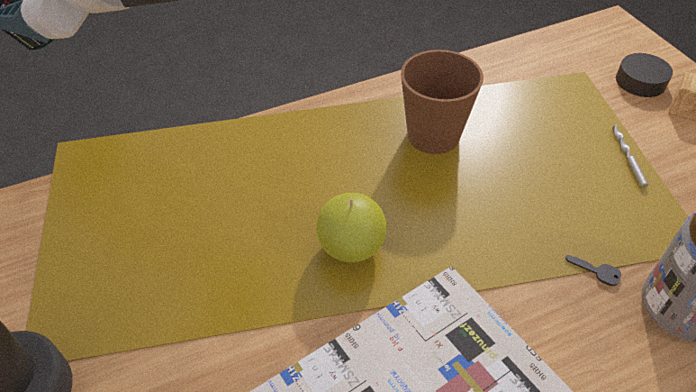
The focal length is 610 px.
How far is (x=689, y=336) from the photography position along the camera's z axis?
500mm

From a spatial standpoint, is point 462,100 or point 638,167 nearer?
point 462,100

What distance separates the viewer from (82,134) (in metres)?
1.847

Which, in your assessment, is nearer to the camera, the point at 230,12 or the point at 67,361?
the point at 67,361

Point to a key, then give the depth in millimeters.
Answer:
(601, 272), 551 millimeters

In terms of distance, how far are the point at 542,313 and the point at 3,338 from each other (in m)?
0.422

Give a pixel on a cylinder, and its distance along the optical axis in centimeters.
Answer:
(644,75), 70.9 centimeters

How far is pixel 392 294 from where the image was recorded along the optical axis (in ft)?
1.778

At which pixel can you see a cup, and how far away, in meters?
(438, 81), 0.658 meters

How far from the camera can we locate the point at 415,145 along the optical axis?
2.160 feet

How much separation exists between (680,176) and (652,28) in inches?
70.99

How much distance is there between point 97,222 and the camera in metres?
0.598

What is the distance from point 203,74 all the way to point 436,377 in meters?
1.743

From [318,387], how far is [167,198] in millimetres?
264

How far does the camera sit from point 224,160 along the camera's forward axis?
0.652 meters

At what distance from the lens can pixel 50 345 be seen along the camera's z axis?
475 mm

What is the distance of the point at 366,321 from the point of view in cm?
50.2

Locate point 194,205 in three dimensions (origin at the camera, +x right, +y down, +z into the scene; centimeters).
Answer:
(-15.5, 1.0, 61.1)

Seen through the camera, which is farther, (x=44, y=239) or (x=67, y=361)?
(x=44, y=239)

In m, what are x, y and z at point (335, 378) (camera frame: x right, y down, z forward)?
(-0.010, 0.141, 0.470)
